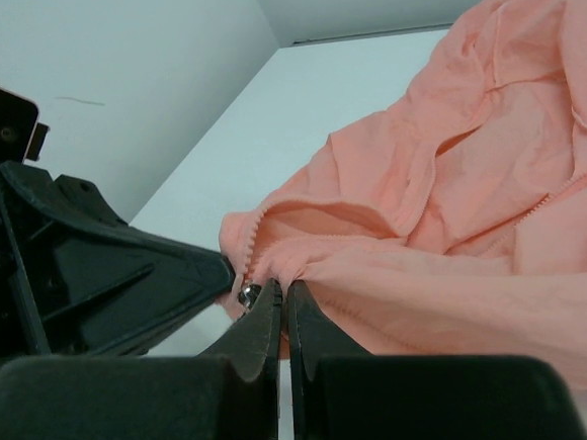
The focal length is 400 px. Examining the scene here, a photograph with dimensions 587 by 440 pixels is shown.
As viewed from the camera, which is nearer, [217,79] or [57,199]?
[57,199]

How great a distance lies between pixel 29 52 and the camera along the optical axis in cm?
58.7

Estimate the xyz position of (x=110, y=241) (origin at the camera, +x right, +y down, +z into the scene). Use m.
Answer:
(-0.080, 0.009, 0.173)

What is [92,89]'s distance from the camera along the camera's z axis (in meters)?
0.66

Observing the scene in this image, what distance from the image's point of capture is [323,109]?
0.60 meters

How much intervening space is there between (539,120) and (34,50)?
677 mm

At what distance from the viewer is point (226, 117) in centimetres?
74.3

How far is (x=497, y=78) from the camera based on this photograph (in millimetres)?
461

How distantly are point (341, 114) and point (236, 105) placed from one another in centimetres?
26.1

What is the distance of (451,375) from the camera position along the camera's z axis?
3.3 centimetres

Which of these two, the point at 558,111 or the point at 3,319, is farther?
the point at 558,111

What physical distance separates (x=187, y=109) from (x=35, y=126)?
1.946ft

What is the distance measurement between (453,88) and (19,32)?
608mm

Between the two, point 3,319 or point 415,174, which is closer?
point 3,319

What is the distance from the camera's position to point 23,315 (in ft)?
0.54

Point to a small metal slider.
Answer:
(249, 296)

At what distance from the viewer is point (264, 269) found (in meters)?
0.15

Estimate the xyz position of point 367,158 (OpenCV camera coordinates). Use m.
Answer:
(0.083, -0.069, 0.445)
